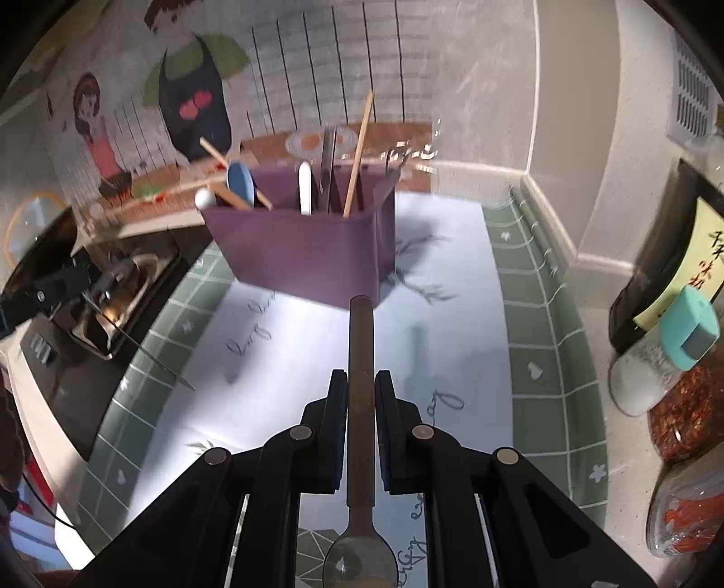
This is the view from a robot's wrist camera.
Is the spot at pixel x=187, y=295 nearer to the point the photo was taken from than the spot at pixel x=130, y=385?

No

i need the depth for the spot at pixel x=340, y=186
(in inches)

The spot at pixel x=340, y=186 sits about 9.6 in away.

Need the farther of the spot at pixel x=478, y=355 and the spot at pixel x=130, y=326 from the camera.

The spot at pixel x=130, y=326 is further.

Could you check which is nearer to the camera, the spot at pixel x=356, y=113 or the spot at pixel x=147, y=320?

The spot at pixel x=147, y=320 is closer.

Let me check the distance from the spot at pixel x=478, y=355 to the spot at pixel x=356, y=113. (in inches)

About 13.7 in apart.

